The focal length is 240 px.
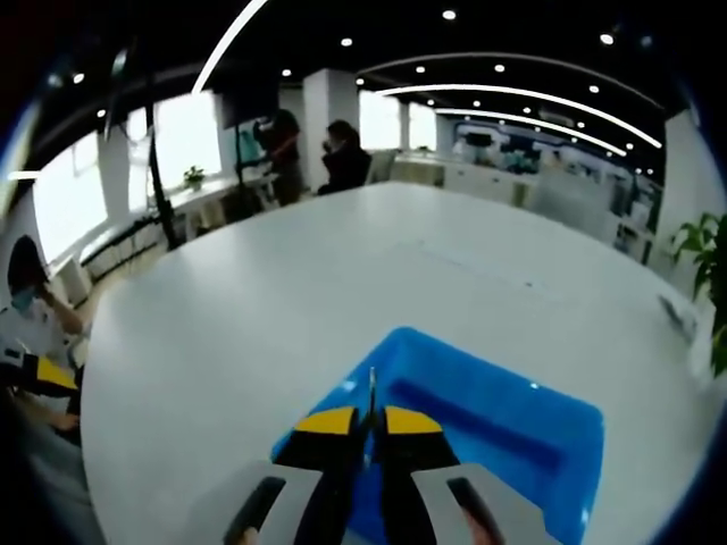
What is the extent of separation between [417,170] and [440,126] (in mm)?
3184

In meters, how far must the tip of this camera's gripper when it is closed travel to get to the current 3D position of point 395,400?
0.052

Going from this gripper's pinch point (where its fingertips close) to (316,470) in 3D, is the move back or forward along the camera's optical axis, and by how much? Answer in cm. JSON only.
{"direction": "back", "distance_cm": 7.3}

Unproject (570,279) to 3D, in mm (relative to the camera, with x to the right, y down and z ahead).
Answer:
(358, -17, 311)

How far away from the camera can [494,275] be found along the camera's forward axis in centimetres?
32.4

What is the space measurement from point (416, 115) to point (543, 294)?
5.953 m

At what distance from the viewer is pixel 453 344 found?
0.715 feet

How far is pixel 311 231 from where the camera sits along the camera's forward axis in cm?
48.5

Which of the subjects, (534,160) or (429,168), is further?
(534,160)

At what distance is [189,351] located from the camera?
20.5 centimetres

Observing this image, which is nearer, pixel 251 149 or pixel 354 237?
pixel 354 237

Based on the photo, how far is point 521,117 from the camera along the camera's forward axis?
3.400 metres

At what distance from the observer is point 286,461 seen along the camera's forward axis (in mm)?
55

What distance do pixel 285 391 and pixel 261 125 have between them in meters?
2.377

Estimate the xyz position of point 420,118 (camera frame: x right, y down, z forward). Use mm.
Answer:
(1283, -4082, 4594)

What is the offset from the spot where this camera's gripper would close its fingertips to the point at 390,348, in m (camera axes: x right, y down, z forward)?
(0.011, -0.023, 0.030)

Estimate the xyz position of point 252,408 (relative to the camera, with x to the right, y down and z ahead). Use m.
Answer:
(-0.092, 0.096, 0.161)

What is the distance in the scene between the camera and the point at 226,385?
0.580 ft

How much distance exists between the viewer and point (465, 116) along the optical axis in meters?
4.288

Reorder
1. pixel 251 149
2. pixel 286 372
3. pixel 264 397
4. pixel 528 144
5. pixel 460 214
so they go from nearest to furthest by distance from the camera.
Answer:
pixel 264 397 → pixel 286 372 → pixel 460 214 → pixel 251 149 → pixel 528 144

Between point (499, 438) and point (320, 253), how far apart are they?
1.157 ft

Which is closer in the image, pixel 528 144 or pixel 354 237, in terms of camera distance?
pixel 354 237

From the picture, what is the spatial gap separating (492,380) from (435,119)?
6.450 m

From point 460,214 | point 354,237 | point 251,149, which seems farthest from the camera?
point 251,149

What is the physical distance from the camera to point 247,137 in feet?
4.320

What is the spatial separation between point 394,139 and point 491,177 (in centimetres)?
349.8

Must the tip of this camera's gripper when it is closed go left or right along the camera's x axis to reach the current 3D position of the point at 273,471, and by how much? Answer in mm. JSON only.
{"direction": "left", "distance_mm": 30}
